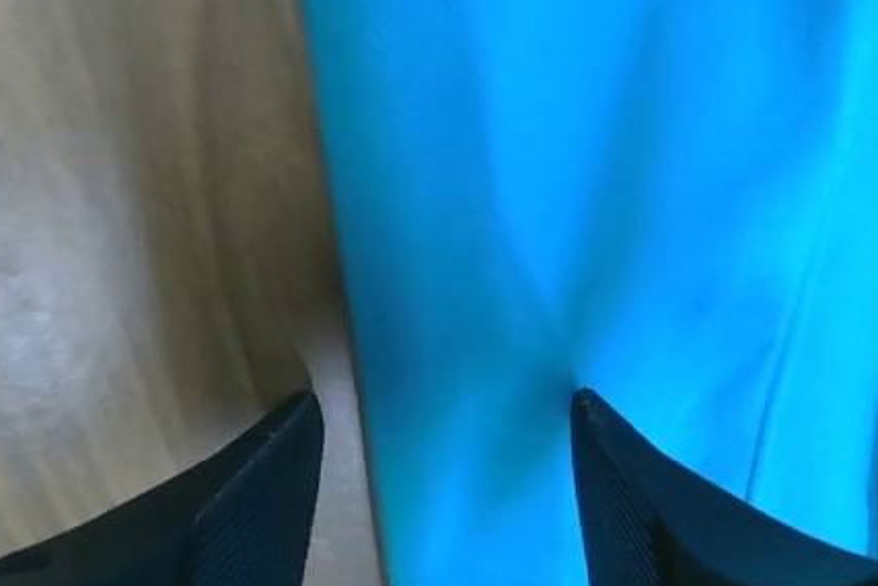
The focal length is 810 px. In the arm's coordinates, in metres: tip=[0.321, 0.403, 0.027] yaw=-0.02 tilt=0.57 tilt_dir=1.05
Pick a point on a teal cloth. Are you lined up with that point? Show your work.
Teal cloth: pixel (722, 105)
Where the gripper would land: (435, 395)
Gap right in the picture ≈ 0.053 m
Gap up in the picture ≈ 0.052 m
Picture right, in the arm's axes = (cos(yaw), sin(yaw)) = (cos(-0.02), sin(-0.02)) = (1.000, -0.020)
Picture up, in the arm's axes = (-sin(yaw), cos(yaw)) = (0.020, 1.000)
Move = gap right * picture right + gap up * picture up = 0.053 * (1.000, -0.020) + 0.052 * (0.020, 1.000) = (0.054, 0.051) m
New position = tip + move = (0.321, 0.403) + (0.054, 0.051) = (0.375, 0.454) m
Distance to move = sqrt(0.054^2 + 0.051^2) = 0.074 m
Lined up (within 0.02 m)? 0.074 >= 0.02, so no
